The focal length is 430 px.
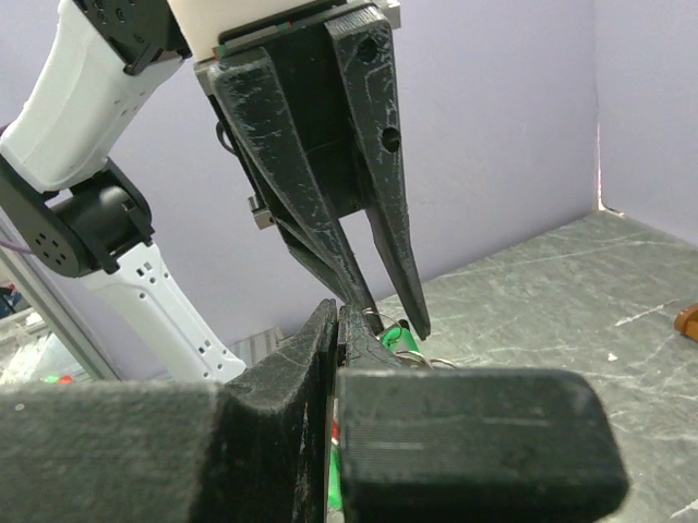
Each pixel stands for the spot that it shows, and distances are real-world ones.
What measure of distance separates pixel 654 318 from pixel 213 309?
28.09 inches

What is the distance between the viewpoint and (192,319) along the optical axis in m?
0.45

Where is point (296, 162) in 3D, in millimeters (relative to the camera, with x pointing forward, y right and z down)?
(161, -23, -36)

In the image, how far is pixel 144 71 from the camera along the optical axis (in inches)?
10.74

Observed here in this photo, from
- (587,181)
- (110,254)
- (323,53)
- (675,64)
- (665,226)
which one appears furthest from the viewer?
(587,181)

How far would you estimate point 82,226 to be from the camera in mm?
365

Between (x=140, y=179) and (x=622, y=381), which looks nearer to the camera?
(x=622, y=381)

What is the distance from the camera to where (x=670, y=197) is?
2.445 feet

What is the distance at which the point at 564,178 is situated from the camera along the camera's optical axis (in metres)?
0.87

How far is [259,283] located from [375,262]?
0.22 meters

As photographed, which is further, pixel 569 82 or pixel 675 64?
pixel 569 82

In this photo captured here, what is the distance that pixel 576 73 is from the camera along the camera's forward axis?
0.78 metres

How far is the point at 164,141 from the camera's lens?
644 millimetres

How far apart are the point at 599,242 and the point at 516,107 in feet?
0.96

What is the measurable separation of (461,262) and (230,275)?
0.46 m

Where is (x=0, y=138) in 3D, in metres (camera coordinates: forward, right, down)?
(0.337, -0.284, -0.095)

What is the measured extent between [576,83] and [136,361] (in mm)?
954

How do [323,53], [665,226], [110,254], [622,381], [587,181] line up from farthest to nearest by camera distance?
1. [587,181]
2. [665,226]
3. [622,381]
4. [110,254]
5. [323,53]

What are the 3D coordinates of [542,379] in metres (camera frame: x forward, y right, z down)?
(0.041, 0.018, 0.012)

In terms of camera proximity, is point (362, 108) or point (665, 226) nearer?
point (362, 108)

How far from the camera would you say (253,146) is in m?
0.16

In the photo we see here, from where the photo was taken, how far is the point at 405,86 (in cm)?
70.9

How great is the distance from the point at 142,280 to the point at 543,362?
51.4 cm
